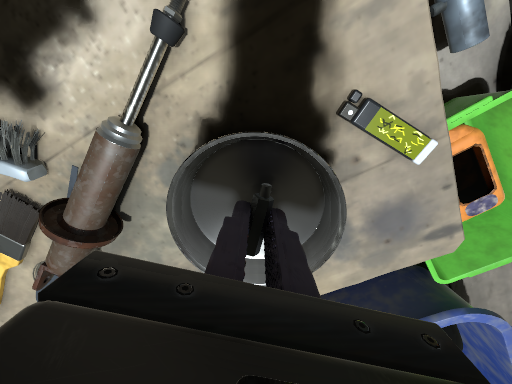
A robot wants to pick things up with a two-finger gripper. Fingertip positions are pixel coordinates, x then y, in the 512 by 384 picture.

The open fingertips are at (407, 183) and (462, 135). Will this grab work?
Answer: No

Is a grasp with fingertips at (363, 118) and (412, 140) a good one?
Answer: No

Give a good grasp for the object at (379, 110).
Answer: [[366, 150], [404, 101]]

